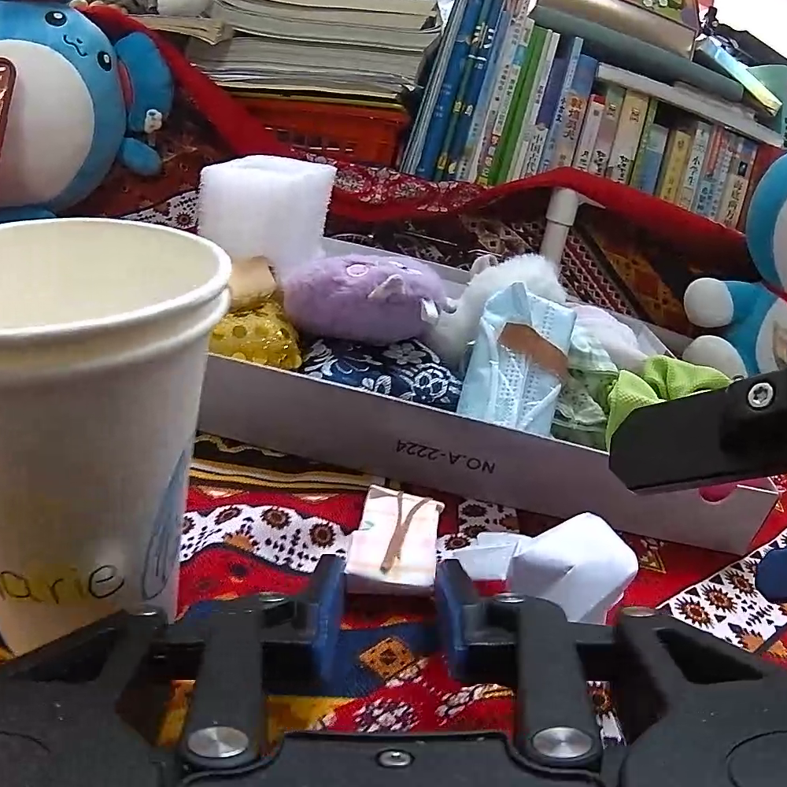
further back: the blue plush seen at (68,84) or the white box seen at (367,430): blue plush
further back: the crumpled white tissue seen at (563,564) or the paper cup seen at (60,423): crumpled white tissue
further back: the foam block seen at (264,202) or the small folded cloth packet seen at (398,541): foam block
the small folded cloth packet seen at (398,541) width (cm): 2.5
